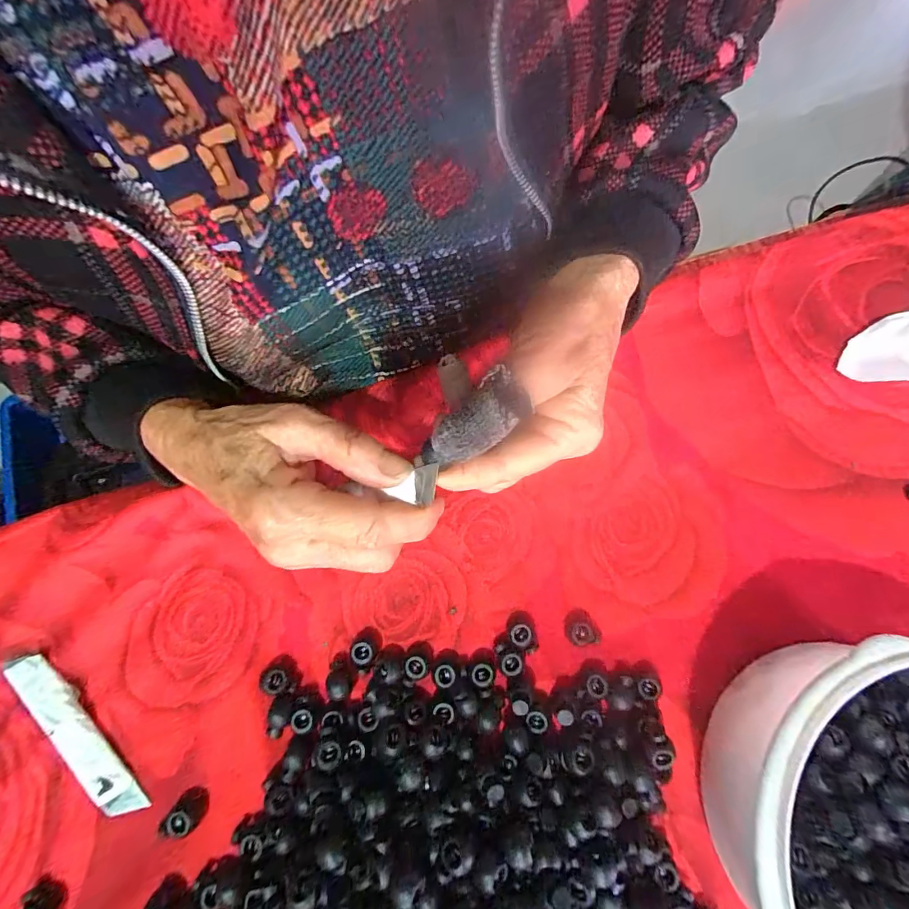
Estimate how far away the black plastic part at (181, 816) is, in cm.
21.9
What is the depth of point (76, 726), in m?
0.222
